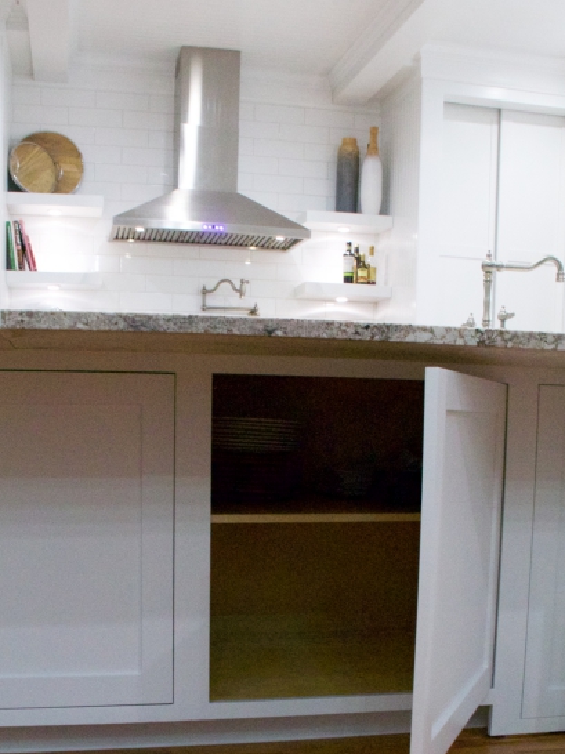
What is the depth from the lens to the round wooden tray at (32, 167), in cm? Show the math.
Edges: (32, 142), (32, 192)
True size across the view ≈ 24.9 cm
Apparent size = 192 - 142 = 50 px
Focal length ≈ 730 px
Distance = focal length * true size / apparent size = 730 * 24.9 / 50 = 363.5 cm
